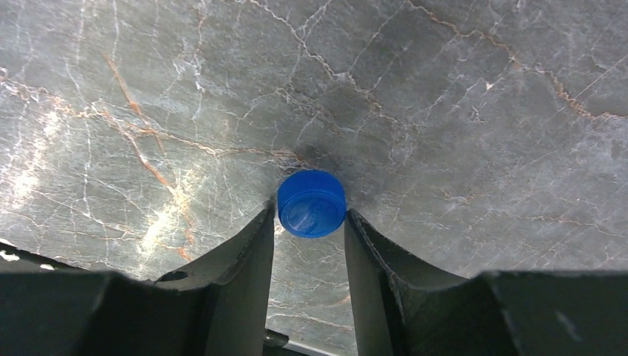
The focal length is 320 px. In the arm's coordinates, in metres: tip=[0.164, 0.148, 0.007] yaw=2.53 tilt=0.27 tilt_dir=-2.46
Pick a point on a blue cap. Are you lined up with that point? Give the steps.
Blue cap: pixel (310, 194)
Spot straight below the gripper: (309, 215)
Error right in the picture ~ -0.001 m
Error up in the picture ~ 0.022 m
Picture right, in the arm's axes = (cos(yaw), sin(yaw)) = (cos(2.53), sin(2.53)) = (-0.819, 0.574)
Picture up, in the arm's axes = (-sin(yaw), cos(yaw)) = (-0.574, -0.819)
Move = error right * picture right + error up * picture up = -0.001 * (-0.819, 0.574) + 0.022 * (-0.574, -0.819) = (-0.012, -0.019) m
New position = tip + move = (0.164, 0.148) + (-0.012, -0.019) = (0.152, 0.129) m
Distance to move = sqrt((-0.012)**2 + (-0.019)**2) = 0.022 m
Lined up (within 0.02 m)? 0.022 >= 0.02, so no
